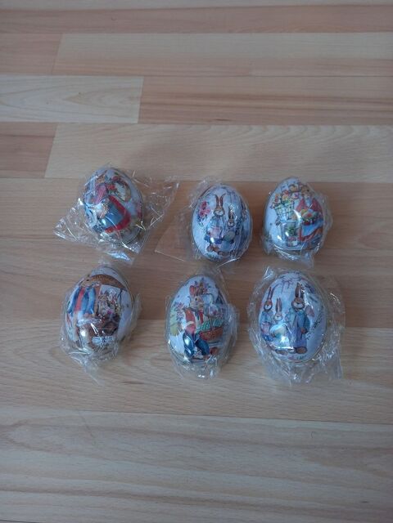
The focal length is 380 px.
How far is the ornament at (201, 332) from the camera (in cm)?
27.0
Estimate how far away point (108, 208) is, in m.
0.284
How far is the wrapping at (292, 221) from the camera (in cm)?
30.0
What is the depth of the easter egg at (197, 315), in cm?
27.1
